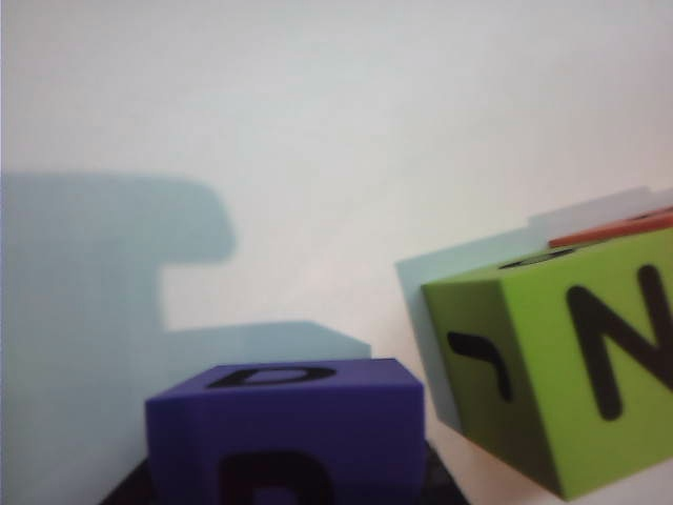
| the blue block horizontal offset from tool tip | 5 mm to the right |
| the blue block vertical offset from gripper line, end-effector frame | 18 mm up |
